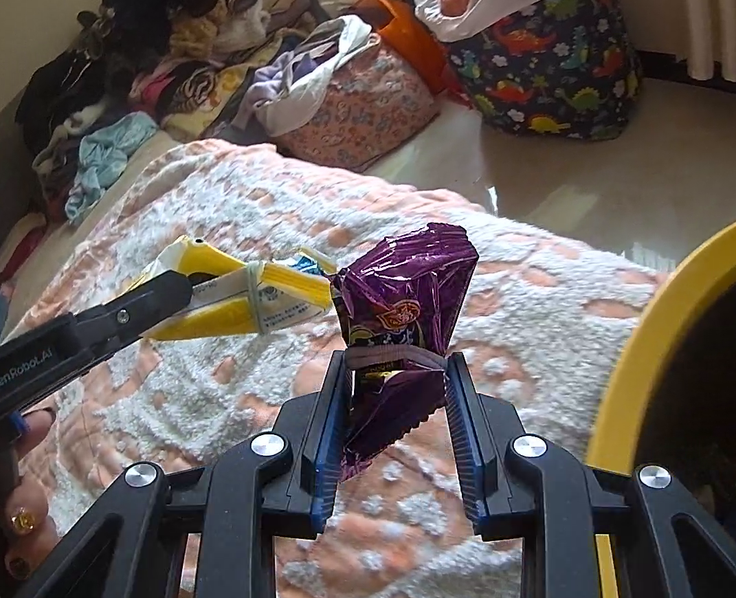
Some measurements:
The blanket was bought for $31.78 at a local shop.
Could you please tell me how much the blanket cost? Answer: $31.78
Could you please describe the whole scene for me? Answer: Black grippers are holding crumpled, banded wrappers above a fluffy peach and white blanket. A round container with a yellow rim stands at the right. Piles of clothes and patterned fabric bags fill the background.
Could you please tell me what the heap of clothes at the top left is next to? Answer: A floral-patterned fabric bag
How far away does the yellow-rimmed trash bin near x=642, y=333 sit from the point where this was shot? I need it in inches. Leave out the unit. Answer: 5.8
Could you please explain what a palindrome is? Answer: A palindrome is a word or phrase that reads the same forwards and backwards, such as "level".
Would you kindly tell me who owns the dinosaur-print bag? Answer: I can't tell from the photo.
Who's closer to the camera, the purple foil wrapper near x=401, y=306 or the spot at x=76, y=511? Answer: purple foil wrapper near x=401, y=306
